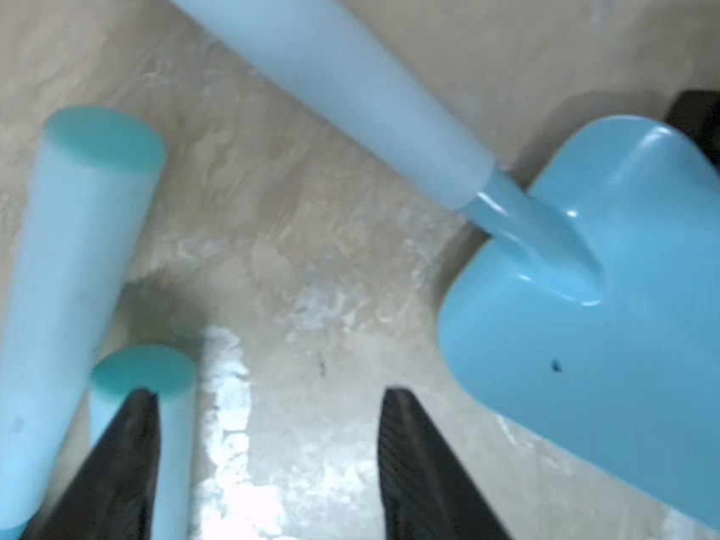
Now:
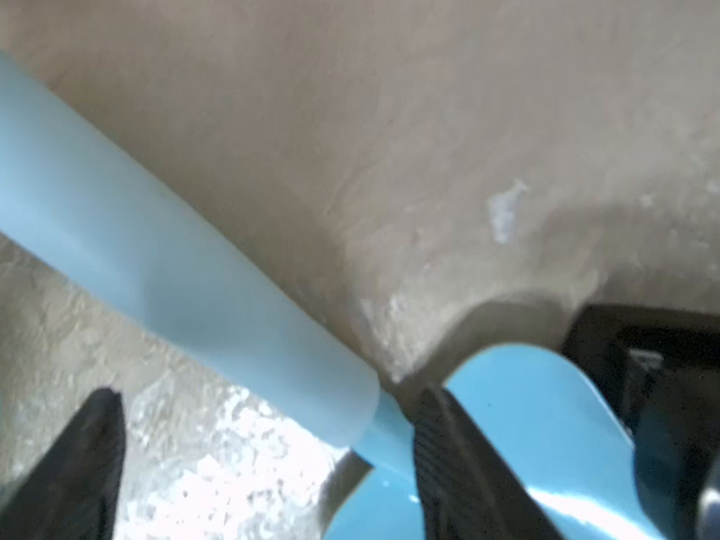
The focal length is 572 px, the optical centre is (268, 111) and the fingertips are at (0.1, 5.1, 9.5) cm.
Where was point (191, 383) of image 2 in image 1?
[314, 177]
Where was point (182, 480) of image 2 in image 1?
[304, 270]
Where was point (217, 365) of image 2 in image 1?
[350, 122]
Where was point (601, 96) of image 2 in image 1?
out of view
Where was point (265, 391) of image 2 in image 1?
[392, 153]
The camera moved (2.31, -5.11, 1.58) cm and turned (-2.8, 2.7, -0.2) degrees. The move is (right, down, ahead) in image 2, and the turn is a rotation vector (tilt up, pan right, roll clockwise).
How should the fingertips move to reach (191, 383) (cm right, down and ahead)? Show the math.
In image 1: (314, 177)
Lens distortion: small
With the camera's turn undone = (314, 177) rotated by (2.8, -2.7, 0.2) degrees = (287, 149)
Parallax in y = 149 − 383 = -234 px
Pixels from centre = 149 − 111 = 38 px
Depth = (focal length × move down − pixels from centre × move ahead) / parallax = (572 × (-5.11) − 38 × 1.58) / (-234) = (-2922.92 − 60.04) / (-234) = -2982.96 / (-234) = 12.7 cm
Right of the camera ≈ -1.7 cm
Down from the camera ≈ 5.6 cm
From the fingertips = (right, down, depth) − fingertips = (-1.7, 5.6, 12.7) − (0.1, 5.1, 9.5) = (-1.8, 0.5, 3.2) cm
Would closing now pinch that exact spot? no
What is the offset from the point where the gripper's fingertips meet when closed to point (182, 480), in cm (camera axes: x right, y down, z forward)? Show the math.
In image 1: (304, 270)
Lens distortion: small
With the camera's turn undone = (304, 270) rotated by (2.8, -2.7, 0.2) degrees = (276, 240)
Parallax in y = 240 − 480 = -240 px
Pixels from centre = 240 − 111 = 129 px
Depth = (focal length × move down − pixels from centre × move ahead) / parallax = (572 × (-5.11) − 129 × 1.58) / (-240) = (-2922.92 − 203.82) / (-240) = -3126.74 / (-240) = 13.0 cm
Right of the camera ≈ -2.0 cm
Down from the camera ≈ 7.8 cm
From the fingertips = (right, down, depth) − fingertips = (-2.0, 7.8, 13.0) − (0.1, 5.1, 9.5) = (-2.1, 2.7, 3.5) cm
Would closing now pinch that exact spot? no
